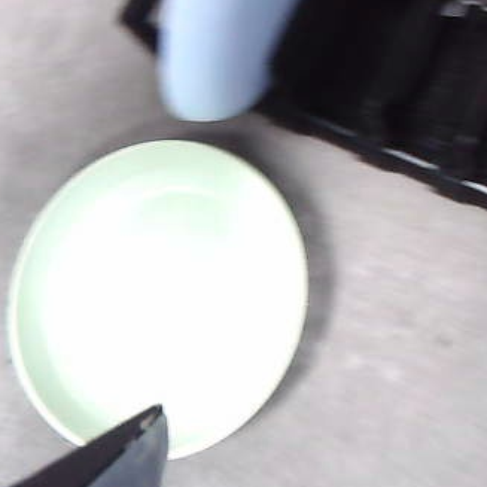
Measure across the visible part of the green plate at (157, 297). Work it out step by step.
Actual size ≈ 19.7 cm
Edges: (12, 275), (304, 317)
Size in the image = sqrt((304 - 12)^2 + (317 - 275)^2) = 295 px
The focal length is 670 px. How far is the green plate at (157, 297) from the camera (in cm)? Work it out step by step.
Depth = focal length * actual size / size in the image = 670 * 19.7 / 295 = 44.7 cm
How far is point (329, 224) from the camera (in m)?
0.420
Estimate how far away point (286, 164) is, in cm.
43.6
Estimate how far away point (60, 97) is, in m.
0.493
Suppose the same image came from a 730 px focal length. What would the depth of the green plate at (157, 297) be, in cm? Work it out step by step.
Depth = focal length * actual size / size in the image = 730 * 19.7 / 295 = 48.7 cm
